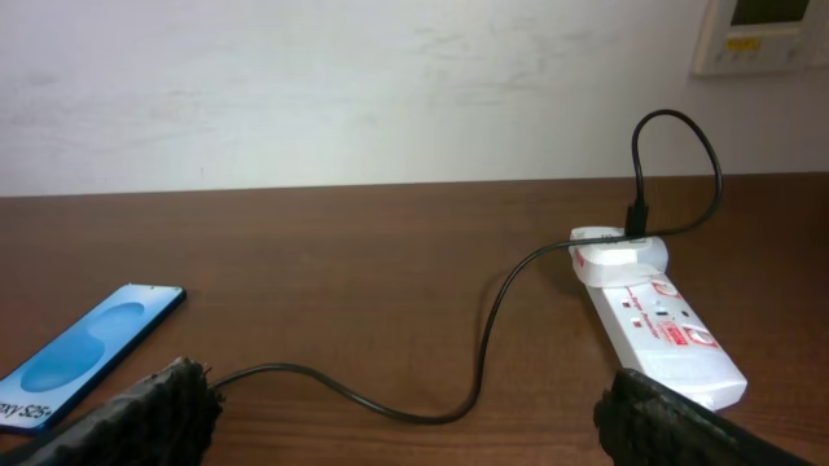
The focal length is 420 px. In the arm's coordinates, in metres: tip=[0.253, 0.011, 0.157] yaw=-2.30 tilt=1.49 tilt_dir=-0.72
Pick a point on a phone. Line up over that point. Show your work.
Phone: pixel (58, 376)
Where the gripper would land: below the picture
Offset right in the picture ~ -0.279 m
Offset up in the picture ~ 0.153 m
Picture right, in the arm's axes = (cos(yaw), sin(yaw)) = (cos(-2.30), sin(-2.30)) = (-0.666, -0.746)
Picture up, in the arm's axes = (-sin(yaw), cos(yaw)) = (0.746, -0.666)
Move = offset right * picture right + offset up * picture up = -0.279 * (-0.666, -0.746) + 0.153 * (0.746, -0.666) = (0.300, 0.106) m
Target = tip + move = (0.253, 0.011) + (0.300, 0.106) = (0.553, 0.117) m
Length of the move = sqrt(0.300**2 + 0.106**2) = 0.318 m
Lined up before moving (within 0.02 m)? 0.318 >= 0.02, so no
